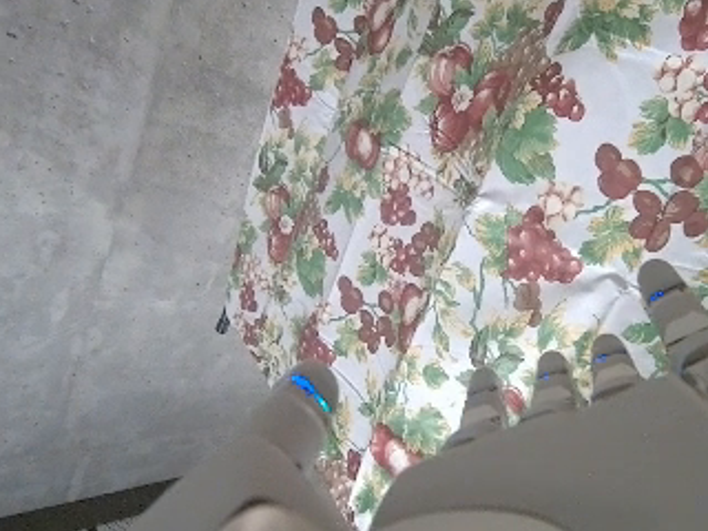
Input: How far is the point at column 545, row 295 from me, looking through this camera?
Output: 20.9 inches.
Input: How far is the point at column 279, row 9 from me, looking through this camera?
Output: 34.7 inches.
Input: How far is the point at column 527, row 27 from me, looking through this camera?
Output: 22.8 inches.
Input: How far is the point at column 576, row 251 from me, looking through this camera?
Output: 20.0 inches.
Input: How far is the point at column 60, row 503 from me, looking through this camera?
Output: 51.1 inches.
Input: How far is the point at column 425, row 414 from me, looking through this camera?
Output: 24.6 inches.
